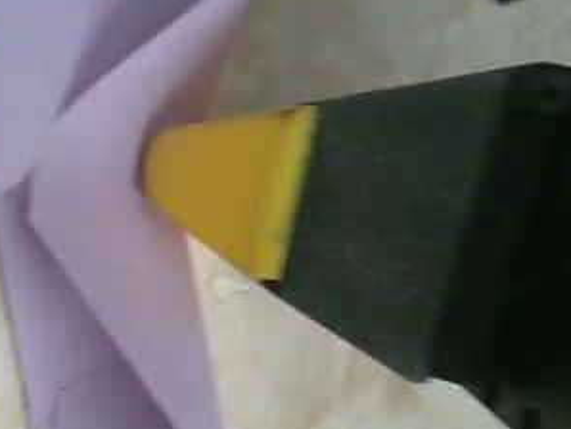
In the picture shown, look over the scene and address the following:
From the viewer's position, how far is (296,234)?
141 millimetres

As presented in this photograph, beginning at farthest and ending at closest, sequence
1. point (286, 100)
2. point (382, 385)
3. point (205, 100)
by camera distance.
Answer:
1. point (382, 385)
2. point (286, 100)
3. point (205, 100)

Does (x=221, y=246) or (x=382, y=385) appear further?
(x=382, y=385)

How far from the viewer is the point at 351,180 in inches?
5.54

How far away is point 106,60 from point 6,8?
2.5 centimetres

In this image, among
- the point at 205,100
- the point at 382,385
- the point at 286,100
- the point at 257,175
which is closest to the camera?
the point at 257,175

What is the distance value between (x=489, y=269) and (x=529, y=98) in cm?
3.2

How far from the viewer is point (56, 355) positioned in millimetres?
145

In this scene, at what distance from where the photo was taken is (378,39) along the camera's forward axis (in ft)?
0.81

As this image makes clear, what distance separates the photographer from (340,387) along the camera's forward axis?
0.24 m

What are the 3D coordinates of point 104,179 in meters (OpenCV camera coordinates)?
(-0.037, -0.007, 0.152)

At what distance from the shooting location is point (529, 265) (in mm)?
153

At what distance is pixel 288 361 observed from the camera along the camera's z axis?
21.8 cm

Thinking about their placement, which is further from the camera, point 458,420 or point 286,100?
point 458,420

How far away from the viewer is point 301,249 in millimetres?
141

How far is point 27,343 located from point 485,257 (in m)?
0.09

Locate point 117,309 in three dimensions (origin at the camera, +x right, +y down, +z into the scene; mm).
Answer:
(-34, 19, 150)

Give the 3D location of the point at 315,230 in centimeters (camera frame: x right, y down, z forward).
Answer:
(0.5, 0.3, 14.1)

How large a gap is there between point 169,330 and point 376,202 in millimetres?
54

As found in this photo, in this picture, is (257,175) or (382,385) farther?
(382,385)

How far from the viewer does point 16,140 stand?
0.13m

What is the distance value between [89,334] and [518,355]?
8.4 centimetres

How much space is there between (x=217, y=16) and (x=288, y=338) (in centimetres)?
9.3
